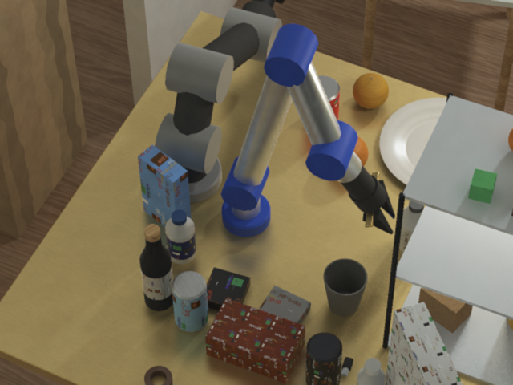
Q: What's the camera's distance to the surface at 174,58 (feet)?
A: Estimated at 9.9 ft.
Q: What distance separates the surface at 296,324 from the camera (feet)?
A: Maybe 9.5 ft.
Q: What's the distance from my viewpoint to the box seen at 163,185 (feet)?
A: I'd estimate 9.9 ft.
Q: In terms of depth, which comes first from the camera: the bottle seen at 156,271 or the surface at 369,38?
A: The nearer one is the bottle seen at 156,271.
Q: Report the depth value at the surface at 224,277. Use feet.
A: It's 9.9 ft away.
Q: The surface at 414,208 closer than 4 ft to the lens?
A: No
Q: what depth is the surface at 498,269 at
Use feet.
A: The surface at 498,269 sits about 9.0 ft away.
